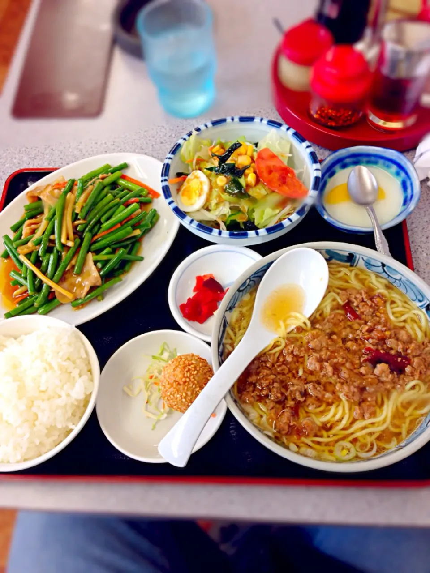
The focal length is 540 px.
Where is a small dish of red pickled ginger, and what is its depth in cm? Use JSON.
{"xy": [205, 284], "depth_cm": 46.3}
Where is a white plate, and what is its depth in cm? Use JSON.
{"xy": [130, 409], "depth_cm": 43.9}
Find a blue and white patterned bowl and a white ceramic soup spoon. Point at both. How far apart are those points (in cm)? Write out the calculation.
Blue and white patterned bowl: at (251, 135), depth ~ 50.5 cm
White ceramic soup spoon: at (270, 306), depth ~ 43.0 cm
Offset across the image ~ 15.9 cm
Depth offset = 50.5 - 43.0 = 7.5 cm
Distance = sqrt(offset across the image**2 + depth offset**2) = sqrt(15.9**2 + 7.5**2) = 17.6 cm
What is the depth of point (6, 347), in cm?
44.6
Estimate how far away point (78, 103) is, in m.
0.627
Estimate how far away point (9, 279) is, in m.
0.496
